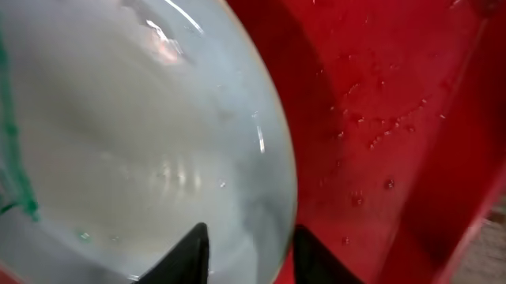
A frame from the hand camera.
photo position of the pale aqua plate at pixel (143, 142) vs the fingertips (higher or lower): higher
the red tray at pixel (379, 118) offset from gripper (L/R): right by 4.3 centimetres
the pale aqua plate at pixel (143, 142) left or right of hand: left
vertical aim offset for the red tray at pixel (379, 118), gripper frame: up by 4.3 centimetres
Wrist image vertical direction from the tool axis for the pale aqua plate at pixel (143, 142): up
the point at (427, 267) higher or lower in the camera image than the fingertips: lower
